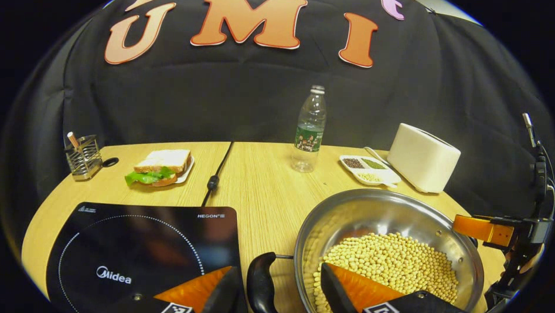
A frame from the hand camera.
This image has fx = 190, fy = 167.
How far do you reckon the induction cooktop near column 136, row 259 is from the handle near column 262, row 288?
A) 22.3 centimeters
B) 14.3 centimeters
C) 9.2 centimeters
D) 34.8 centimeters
B
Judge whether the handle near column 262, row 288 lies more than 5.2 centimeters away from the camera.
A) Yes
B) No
A
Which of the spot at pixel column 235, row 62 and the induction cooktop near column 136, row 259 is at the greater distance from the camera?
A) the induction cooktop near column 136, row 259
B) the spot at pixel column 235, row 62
B
